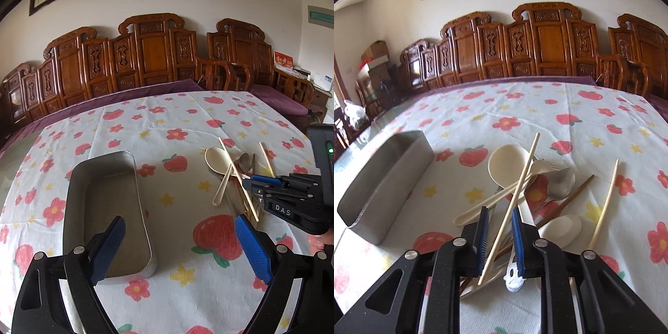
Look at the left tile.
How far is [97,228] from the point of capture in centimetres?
23.0

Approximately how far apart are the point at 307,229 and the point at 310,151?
38.4 centimetres

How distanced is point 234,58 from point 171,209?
1433 millimetres

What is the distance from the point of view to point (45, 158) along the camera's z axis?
0.39m

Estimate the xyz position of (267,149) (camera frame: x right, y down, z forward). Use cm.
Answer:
(25.0, -4.8, 33.9)

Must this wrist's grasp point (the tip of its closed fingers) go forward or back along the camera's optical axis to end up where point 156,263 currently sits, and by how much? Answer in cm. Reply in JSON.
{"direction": "forward", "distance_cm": 5.0}

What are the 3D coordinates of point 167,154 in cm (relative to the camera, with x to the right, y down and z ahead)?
(0.0, -2.7, 34.5)

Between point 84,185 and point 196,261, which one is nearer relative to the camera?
point 196,261

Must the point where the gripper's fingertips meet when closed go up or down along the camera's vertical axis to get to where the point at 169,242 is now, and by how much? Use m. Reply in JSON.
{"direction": "down", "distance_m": 0.067}

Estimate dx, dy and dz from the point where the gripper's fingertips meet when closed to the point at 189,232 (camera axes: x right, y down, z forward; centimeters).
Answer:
(2.0, 5.6, 8.9)

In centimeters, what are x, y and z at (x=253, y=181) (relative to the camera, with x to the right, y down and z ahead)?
(12.5, 2.1, 20.5)

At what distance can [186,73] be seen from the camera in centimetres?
111.9

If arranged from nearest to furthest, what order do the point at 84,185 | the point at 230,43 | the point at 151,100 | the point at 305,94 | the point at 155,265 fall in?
the point at 155,265 → the point at 84,185 → the point at 151,100 → the point at 305,94 → the point at 230,43

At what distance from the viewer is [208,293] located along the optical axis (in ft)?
0.49

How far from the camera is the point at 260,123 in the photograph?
431 mm

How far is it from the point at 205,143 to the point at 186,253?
0.831 feet

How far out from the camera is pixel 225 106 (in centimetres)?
51.8

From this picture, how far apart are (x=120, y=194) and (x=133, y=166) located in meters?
0.06

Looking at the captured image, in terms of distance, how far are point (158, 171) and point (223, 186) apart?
5.03 inches

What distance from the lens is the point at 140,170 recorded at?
317 millimetres

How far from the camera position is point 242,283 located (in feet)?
0.50

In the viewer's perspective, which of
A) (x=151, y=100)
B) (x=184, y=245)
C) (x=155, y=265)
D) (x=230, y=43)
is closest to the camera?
(x=155, y=265)

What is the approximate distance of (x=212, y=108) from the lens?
1.651 ft

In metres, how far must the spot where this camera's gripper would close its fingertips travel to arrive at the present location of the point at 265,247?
0.08

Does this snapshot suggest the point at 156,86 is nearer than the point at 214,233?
No

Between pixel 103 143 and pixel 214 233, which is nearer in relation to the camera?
pixel 214 233

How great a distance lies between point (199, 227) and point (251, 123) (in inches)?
14.89
